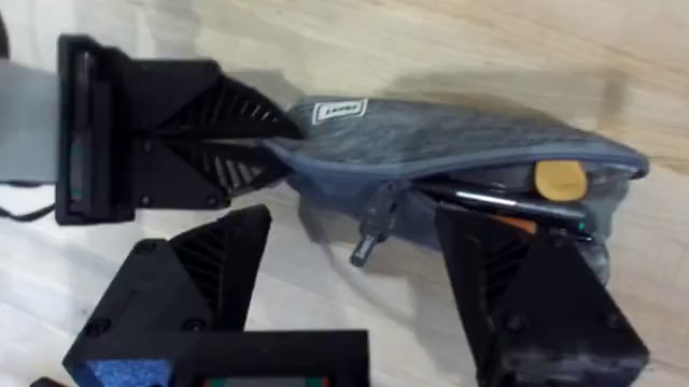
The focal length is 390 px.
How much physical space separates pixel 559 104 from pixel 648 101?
0.183 feet

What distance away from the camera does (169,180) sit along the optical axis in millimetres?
218

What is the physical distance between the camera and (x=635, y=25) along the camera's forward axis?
25.9cm

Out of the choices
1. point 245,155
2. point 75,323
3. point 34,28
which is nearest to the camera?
point 245,155

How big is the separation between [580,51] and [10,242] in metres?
0.522

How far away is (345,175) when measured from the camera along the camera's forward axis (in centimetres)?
22.1

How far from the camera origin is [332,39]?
297 millimetres

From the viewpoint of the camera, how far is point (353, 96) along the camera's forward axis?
301 mm

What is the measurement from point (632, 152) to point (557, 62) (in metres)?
0.105

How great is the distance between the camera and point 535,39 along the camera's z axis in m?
0.272

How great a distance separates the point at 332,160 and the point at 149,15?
0.733ft

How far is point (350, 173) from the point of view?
0.219 metres

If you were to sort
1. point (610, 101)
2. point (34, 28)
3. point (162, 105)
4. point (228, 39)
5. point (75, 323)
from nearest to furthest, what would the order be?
point (162, 105), point (610, 101), point (228, 39), point (34, 28), point (75, 323)

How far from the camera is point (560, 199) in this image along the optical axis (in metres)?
0.250

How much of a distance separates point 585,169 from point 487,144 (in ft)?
0.321

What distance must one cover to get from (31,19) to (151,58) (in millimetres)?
120

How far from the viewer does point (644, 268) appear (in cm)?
28.1

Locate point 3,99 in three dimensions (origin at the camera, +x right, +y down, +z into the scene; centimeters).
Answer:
(-15.2, -3.9, 17.3)

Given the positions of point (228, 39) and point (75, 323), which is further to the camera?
point (75, 323)

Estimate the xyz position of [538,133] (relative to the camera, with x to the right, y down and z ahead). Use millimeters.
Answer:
(97, -28, 201)

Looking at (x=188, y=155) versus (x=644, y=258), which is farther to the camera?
(x=644, y=258)

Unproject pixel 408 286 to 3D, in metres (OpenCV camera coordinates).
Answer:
(0.048, 0.079, 0.315)

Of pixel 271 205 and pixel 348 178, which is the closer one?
pixel 348 178
